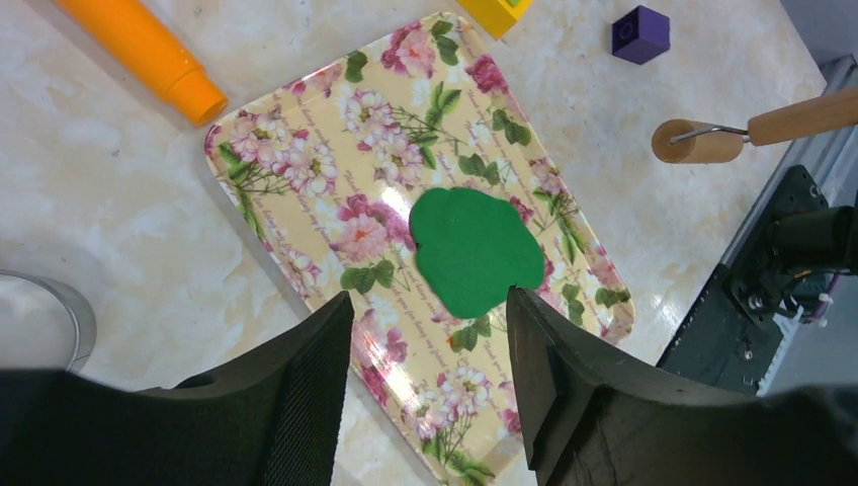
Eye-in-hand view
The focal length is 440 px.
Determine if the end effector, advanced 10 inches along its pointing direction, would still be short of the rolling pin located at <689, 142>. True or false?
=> false
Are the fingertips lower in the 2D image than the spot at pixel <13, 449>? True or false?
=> false
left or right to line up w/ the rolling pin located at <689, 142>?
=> right
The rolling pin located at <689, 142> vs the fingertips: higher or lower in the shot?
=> higher
